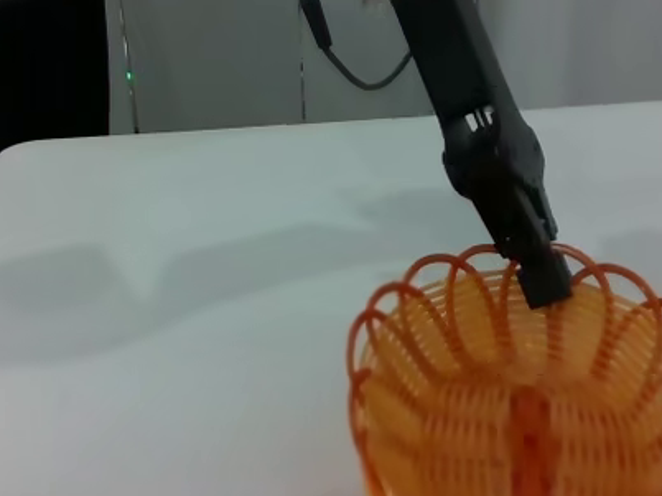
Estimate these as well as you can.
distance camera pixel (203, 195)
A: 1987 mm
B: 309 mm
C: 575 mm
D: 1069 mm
C: 575 mm
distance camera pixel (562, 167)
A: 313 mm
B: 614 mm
B: 614 mm
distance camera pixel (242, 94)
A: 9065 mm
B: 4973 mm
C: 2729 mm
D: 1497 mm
D: 1497 mm
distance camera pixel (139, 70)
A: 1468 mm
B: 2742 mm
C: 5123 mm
A: 1468 mm
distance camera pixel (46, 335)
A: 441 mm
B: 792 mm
A: 441 mm
